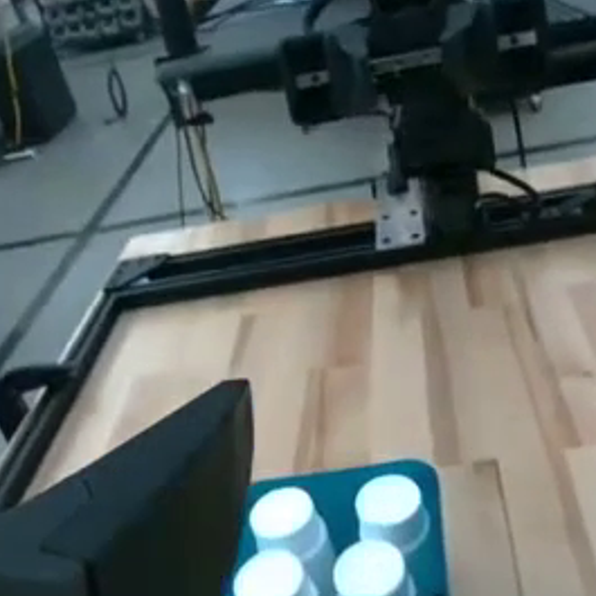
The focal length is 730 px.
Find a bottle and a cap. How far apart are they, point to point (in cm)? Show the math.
Bottle: pixel (277, 594), depth ≈ 35.2 cm
Cap: pixel (372, 583), depth ≈ 34.5 cm
Difference in the image plane ≈ 4.6 cm
Depth difference = 35.2 − 34.5 = 0.7 cm
Total distance = √(difference in the image plane² + depth difference²) = √(4.6² + 0.7²) = 4.7 cm
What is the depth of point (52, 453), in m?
0.59
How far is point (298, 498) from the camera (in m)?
0.40
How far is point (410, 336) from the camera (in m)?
0.63
